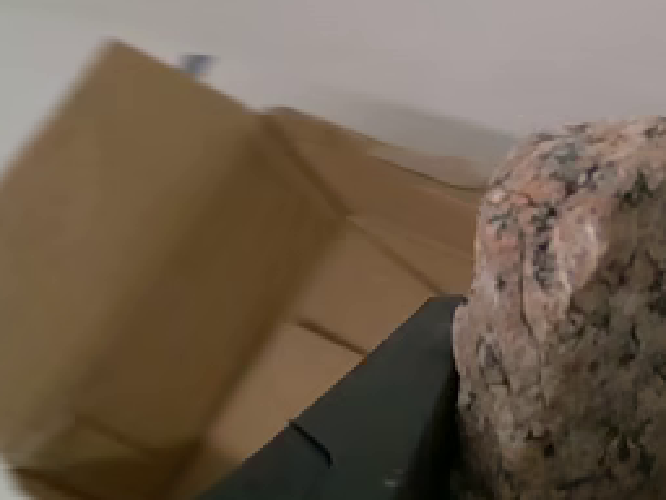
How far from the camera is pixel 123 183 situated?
1.552 ft

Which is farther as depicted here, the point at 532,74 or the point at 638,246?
the point at 532,74

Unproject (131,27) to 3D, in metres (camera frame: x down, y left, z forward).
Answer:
(-0.169, 0.150, 0.786)

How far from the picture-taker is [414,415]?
7.8 centimetres

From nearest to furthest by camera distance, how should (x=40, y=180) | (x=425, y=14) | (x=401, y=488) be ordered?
(x=401, y=488), (x=40, y=180), (x=425, y=14)

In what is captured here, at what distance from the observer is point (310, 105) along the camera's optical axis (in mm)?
656

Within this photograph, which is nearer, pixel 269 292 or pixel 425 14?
pixel 269 292

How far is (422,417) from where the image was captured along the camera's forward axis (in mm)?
78

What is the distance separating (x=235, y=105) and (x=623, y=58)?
0.23 meters

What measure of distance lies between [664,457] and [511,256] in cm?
2.1

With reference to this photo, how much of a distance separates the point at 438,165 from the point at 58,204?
0.17 metres

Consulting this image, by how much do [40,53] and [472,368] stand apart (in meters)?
0.79

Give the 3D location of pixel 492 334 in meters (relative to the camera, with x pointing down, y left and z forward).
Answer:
(0.007, -0.013, 0.082)

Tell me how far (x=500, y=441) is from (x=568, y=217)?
0.02m

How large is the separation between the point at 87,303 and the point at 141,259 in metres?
0.03

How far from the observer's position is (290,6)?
0.72 m

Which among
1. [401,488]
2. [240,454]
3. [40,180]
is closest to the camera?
[401,488]

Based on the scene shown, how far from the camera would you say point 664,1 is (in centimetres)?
56.4

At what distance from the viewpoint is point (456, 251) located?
0.53m

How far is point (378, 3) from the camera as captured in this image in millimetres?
676

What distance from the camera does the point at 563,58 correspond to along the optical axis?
57.9 cm

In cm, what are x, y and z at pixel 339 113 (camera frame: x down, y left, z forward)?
(-8.7, -0.5, 64.2)

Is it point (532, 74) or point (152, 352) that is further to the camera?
point (532, 74)
